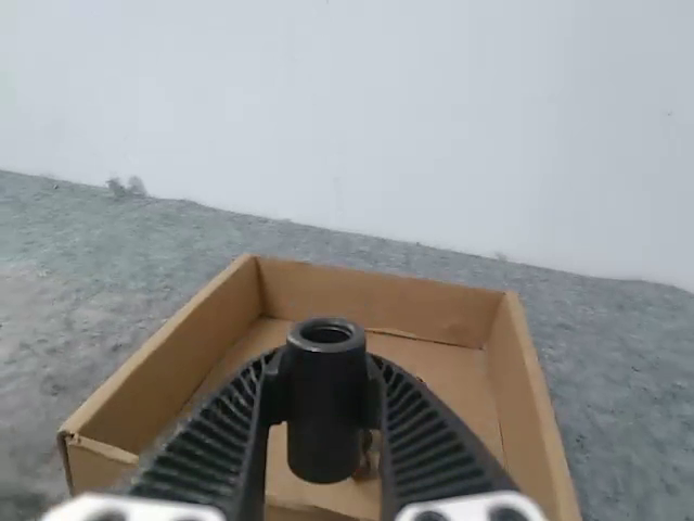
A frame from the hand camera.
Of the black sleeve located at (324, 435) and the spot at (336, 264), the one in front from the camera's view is the black sleeve located at (324, 435).
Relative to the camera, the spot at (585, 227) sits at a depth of 383 mm.
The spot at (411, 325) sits 281 mm from the camera.
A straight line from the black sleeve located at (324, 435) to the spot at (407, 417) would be 26 mm long.
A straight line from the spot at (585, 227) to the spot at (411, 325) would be 190 mm long.
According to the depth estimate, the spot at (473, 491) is 79 mm from the camera.
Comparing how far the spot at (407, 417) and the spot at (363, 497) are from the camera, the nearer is the spot at (407, 417).
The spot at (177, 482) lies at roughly 78 mm from the camera.
